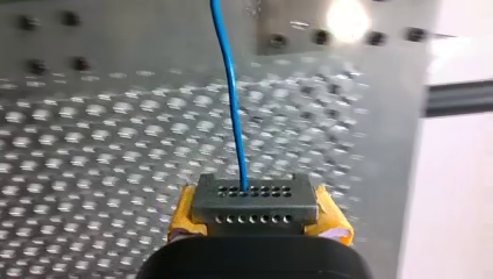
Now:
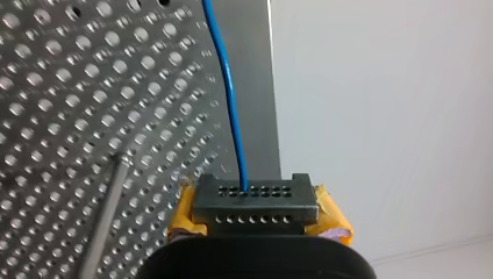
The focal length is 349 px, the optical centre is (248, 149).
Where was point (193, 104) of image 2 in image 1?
hidden
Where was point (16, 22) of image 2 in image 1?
[213, 153]
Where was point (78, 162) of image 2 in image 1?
hidden
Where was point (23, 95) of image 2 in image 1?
hidden
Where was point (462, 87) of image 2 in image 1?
out of view
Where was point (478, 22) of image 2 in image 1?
out of view
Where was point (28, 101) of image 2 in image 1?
hidden
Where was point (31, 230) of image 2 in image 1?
out of view
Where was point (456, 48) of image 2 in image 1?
out of view
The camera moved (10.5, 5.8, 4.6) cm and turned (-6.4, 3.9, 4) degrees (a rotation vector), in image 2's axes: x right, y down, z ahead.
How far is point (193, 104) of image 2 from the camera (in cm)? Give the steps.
Same point in image 1: hidden, so can't triangulate
Estimated depth ≈ 27.4 cm
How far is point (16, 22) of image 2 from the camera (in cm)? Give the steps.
Same point in image 1: (213, 153)
Lens distortion: small
Corrected for the turn = (213, 153) rotated by (6.4, -3.9, -4) degrees = (188, 117)
Disparity in x = 188 - 16 = 172 px
Pixels from centre = 188 - 248 = -60 px
Depth = (focal length × move right - pixels from centre × move ahead) / disparity = (349 × 10.5 - (-60) × 4.6) / 172 = (3664.5 - (-276)) / 172 = 3940.5 / 172 = 22.9 cm
